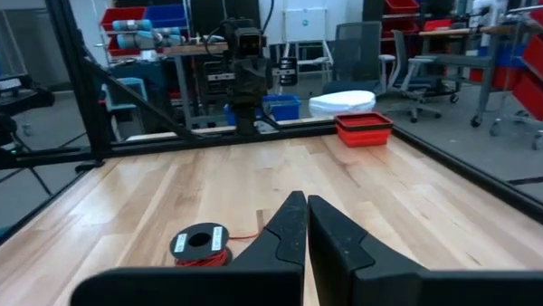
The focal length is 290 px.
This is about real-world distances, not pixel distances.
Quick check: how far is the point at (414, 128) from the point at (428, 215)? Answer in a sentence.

The point at (428, 215) lies at a distance from the point at (414, 128) of about 309.1cm.

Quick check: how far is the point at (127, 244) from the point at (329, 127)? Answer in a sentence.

The point at (329, 127) lies at a distance from the point at (127, 244) of about 54.7cm.

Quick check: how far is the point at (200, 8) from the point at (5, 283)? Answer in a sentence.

The point at (5, 283) lies at a distance from the point at (200, 8) of about 429.5cm.

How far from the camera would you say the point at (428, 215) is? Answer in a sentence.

The distance between the camera and the point at (428, 215) comes out to 39.9cm.

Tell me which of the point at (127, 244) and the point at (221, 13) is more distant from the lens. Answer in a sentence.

Ranking the point at (127, 244) and the point at (221, 13) by depth, the farther comes out as the point at (221, 13).

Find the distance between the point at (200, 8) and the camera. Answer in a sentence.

The point at (200, 8) is at a depth of 402.1cm.

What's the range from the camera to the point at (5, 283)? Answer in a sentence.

Seen from the camera, the point at (5, 283) lies at a depth of 34.7cm.

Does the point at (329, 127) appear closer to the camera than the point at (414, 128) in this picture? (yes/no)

yes

